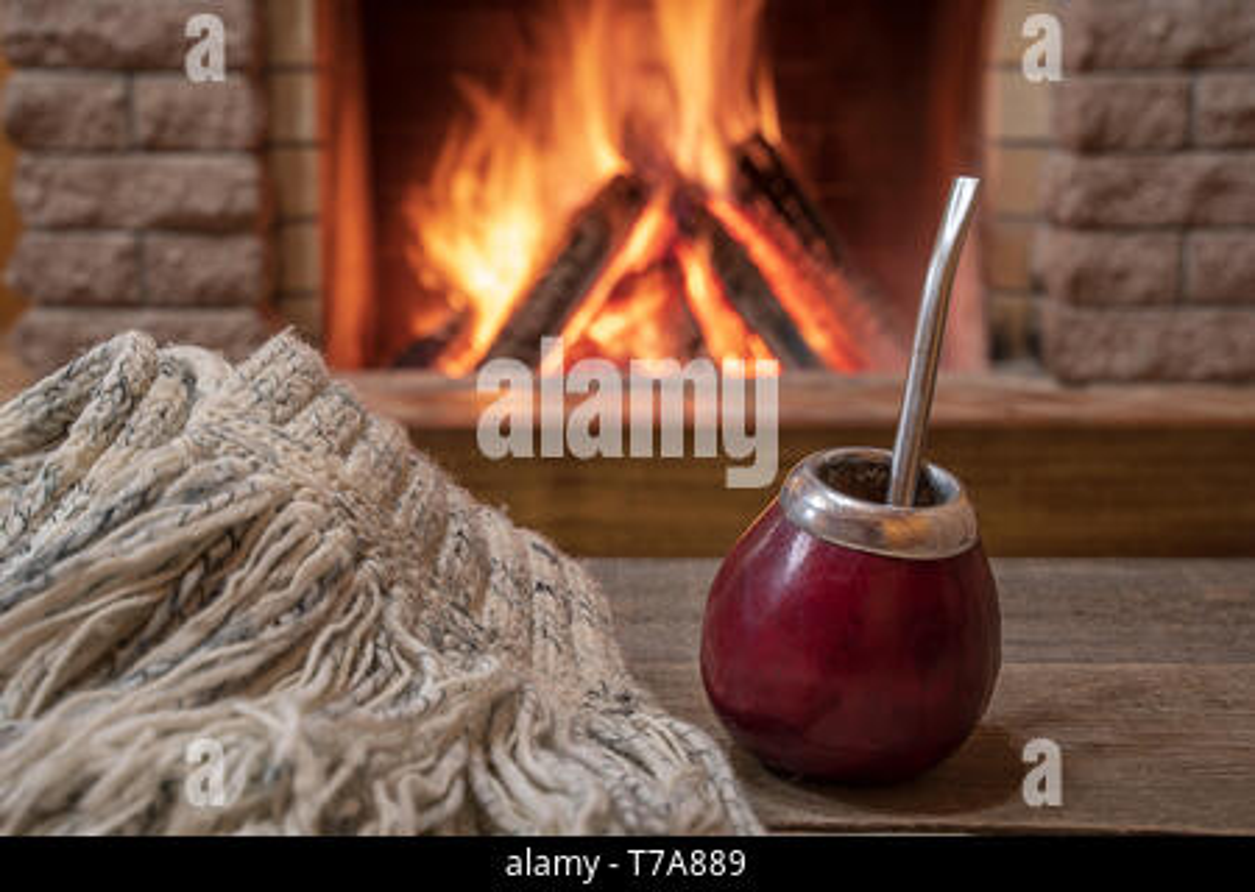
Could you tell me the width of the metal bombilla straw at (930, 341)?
Approximately 0.007 m
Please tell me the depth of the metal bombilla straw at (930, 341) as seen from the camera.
Approximately 0.645 m
